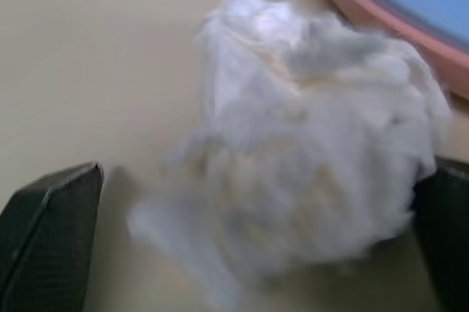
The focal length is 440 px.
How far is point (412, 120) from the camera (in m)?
0.08
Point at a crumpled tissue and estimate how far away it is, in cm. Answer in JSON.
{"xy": [303, 149], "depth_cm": 7.2}
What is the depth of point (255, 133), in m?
0.08
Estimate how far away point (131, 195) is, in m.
0.11
